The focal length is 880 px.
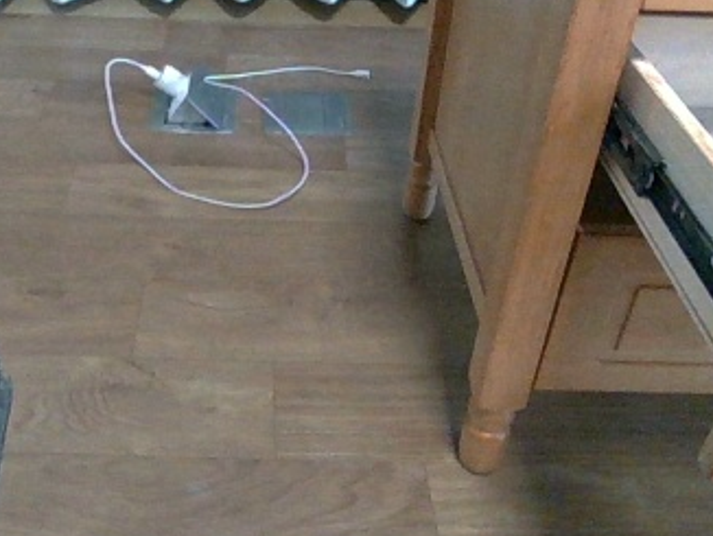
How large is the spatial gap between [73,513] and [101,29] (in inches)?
36.78

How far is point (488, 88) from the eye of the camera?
686 mm

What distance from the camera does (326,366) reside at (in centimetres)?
84.3

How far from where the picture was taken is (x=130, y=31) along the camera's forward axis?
138.9cm

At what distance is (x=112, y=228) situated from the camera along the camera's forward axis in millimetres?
975

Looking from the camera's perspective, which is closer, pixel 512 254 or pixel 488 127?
pixel 512 254

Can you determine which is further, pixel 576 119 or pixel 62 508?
pixel 62 508

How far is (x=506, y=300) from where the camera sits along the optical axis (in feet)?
2.037

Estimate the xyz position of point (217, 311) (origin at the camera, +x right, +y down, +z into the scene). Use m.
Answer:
(-0.142, 0.044, 0.888)

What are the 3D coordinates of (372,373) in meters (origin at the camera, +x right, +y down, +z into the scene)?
(0.014, 0.098, 0.845)

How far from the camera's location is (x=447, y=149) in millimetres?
886

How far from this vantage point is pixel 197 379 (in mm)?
813

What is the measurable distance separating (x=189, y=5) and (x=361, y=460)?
100.4 cm

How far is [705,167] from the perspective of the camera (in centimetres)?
43.7

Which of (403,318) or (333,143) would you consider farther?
(333,143)

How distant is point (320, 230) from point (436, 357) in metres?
0.226

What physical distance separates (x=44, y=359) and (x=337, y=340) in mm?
283
